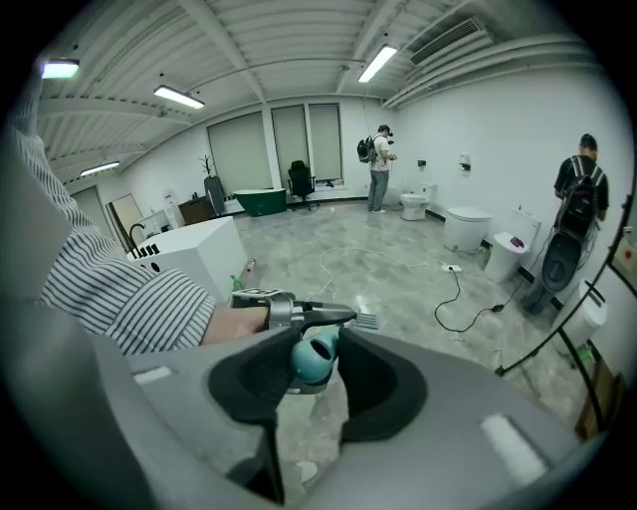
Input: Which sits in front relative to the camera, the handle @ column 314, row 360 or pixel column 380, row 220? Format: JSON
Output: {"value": "handle @ column 314, row 360"}
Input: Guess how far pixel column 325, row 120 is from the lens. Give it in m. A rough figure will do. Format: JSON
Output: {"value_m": 3.1}
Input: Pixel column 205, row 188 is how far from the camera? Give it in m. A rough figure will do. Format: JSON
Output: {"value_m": 3.0}
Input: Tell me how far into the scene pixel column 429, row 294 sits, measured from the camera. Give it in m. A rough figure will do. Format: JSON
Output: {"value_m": 1.1}
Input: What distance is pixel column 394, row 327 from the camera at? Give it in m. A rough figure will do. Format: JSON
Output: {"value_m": 0.9}
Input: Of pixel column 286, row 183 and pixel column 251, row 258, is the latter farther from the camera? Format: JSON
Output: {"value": false}
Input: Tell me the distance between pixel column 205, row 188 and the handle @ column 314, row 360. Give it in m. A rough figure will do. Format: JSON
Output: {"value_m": 4.3}
